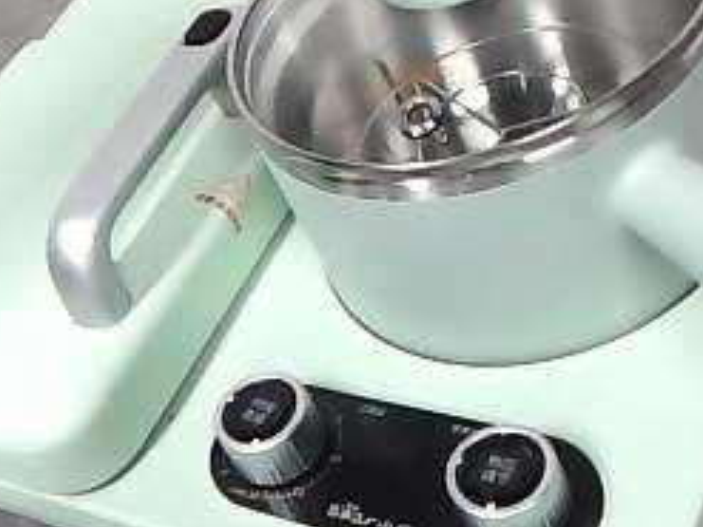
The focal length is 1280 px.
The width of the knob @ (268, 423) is 3.2 centimetres.
